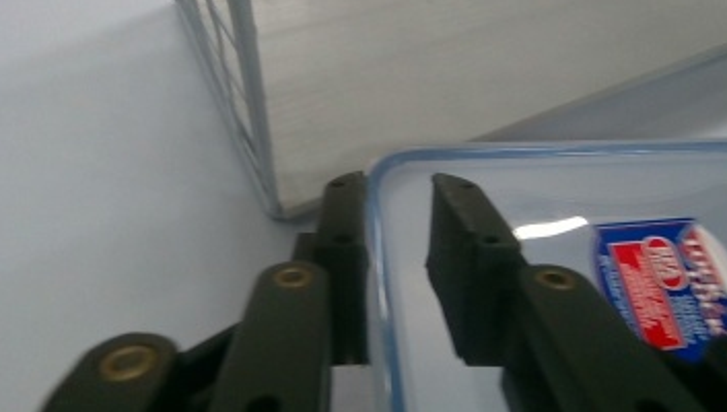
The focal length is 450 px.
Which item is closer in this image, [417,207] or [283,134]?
[417,207]

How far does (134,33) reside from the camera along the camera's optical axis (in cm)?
25.2

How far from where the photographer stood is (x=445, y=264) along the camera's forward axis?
0.097 meters

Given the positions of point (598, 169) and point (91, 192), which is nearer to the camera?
point (598, 169)

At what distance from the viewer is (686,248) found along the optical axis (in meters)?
0.152

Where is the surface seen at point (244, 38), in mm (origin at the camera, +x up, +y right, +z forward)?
(44, -31, 119)

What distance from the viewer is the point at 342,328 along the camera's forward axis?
0.082 meters

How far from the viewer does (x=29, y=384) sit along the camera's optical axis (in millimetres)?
172

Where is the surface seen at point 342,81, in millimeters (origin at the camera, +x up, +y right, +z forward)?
(66, -11, 239)

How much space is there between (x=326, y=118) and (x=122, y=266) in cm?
11.7

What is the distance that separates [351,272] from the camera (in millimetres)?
82

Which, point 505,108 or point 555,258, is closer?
point 555,258

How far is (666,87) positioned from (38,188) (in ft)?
1.186

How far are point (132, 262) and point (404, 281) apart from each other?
0.126 meters

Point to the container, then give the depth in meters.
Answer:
(592, 200), 0.159 meters

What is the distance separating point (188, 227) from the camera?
0.208 metres

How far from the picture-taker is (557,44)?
10.64 inches

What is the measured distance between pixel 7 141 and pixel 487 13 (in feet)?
0.874
